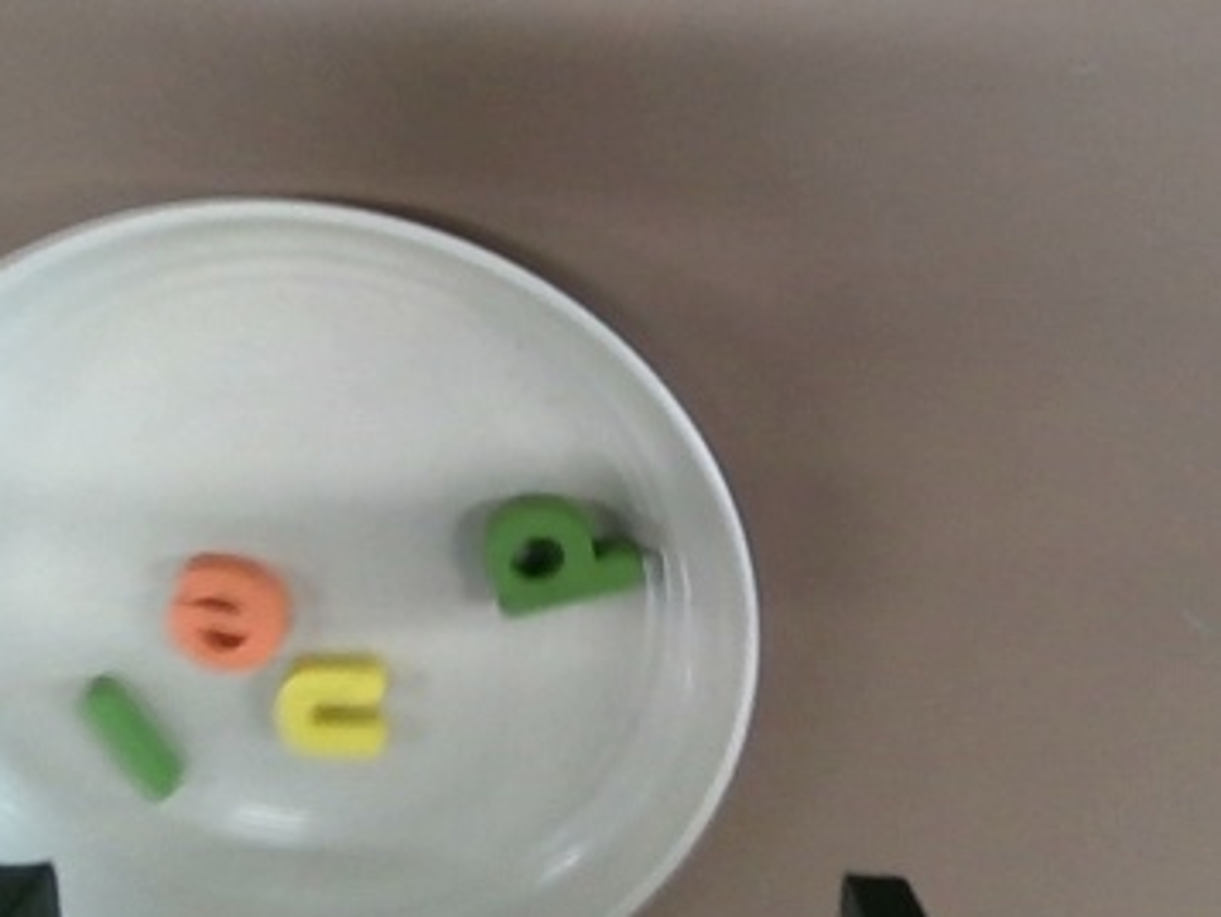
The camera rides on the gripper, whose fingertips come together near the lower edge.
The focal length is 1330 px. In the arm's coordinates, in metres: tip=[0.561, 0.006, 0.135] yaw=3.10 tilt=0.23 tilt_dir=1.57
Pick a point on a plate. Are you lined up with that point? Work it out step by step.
Plate: pixel (309, 388)
Going straight down, the gripper lands at: (486, 490)
Offset right in the image: about -0.037 m
Offset up in the image: about 0.024 m
Image right, in the arm's axes = (cos(yaw), sin(yaw)) = (cos(3.10), sin(3.10)) = (-0.999, 0.042)
Image up, in the arm's axes = (-sin(yaw), cos(yaw)) = (-0.042, -0.999)
Move = offset right * image right + offset up * image up = -0.037 * (-0.999, 0.042) + 0.024 * (-0.042, -0.999) = (0.036, -0.026) m
New position = tip + move = (0.561, 0.006) + (0.036, -0.026) = (0.597, -0.020) m
Distance to move = sqrt(0.036^2 + (-0.026)^2) = 0.044 m
Lined up (within 0.02 m)? 0.044 >= 0.02, so no
